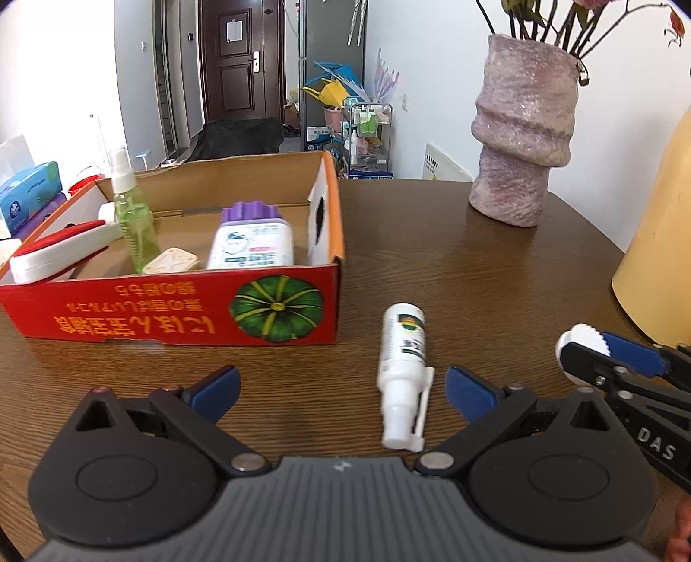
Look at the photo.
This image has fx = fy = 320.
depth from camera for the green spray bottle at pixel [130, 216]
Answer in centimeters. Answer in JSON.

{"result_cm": 23.7}

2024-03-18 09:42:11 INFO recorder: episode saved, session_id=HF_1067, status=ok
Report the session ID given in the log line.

The session ID is HF_1067.

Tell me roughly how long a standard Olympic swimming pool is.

50 metres

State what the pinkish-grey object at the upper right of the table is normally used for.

It is normally used for holding and displaying flowers.

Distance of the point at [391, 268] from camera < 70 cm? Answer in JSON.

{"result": true}

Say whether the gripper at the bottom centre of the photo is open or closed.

It is open

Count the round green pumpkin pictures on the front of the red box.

Just one

